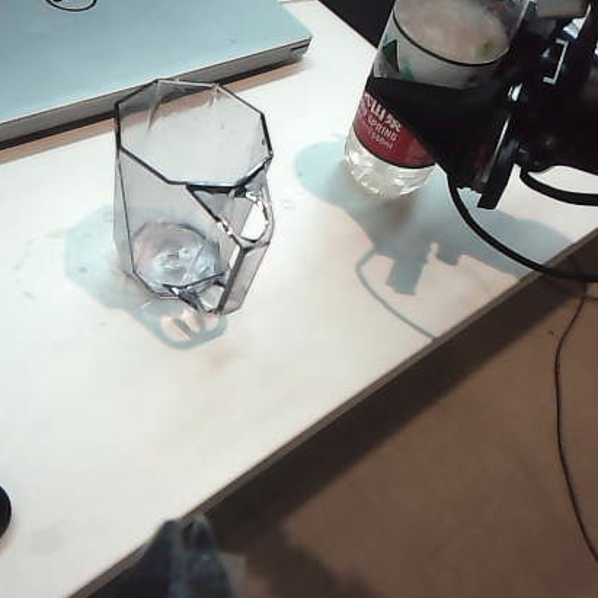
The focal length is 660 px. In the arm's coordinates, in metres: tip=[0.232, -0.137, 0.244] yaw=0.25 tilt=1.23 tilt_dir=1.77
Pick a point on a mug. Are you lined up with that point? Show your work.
Mug: pixel (189, 192)
Going straight down, the gripper lands: below the picture
Error right in the picture ≈ -0.006 m
Error up in the picture ≈ 0.196 m
Picture right, in the arm's axes = (cos(yaw), sin(yaw)) = (cos(0.25), sin(0.25)) = (0.969, 0.247)
Picture up, in the arm's axes = (-sin(yaw), cos(yaw)) = (-0.247, 0.969)
Move = error right × picture right + error up × picture up = -0.006 × (0.969, 0.247) + 0.196 × (-0.247, 0.969) = (-0.054, 0.188) m
Target = tip + move = (0.232, -0.137) + (-0.054, 0.188) = (0.178, 0.051) m
Distance to move = √((-0.054)² + 0.188²) = 0.196 m
Lined up (within 0.02 m)? 0.196 ≥ 0.02, so no
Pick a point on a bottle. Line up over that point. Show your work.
Bottle: pixel (445, 19)
Going straight down, the gripper lands: below the picture
Error right in the picture ≈ 0.122 m
Error up in the picture ≈ 0.316 m
Picture right, in the arm's axes = (cos(yaw), sin(yaw)) = (cos(0.25), sin(0.25)) = (0.969, 0.247)
Picture up, in the arm's axes = (-sin(yaw), cos(yaw)) = (-0.247, 0.969)
Move = error right × picture right + error up × picture up = 0.122 × (0.969, 0.247) + 0.316 × (-0.247, 0.969) = (0.040, 0.336) m
Target = tip + move = (0.232, -0.137) + (0.040, 0.336) = (0.272, 0.199) m
Distance to move = √(0.040² + 0.336²) = 0.338 m
Lined up to begin with (within 0.02 m)? 0.338 ≥ 0.02, so no
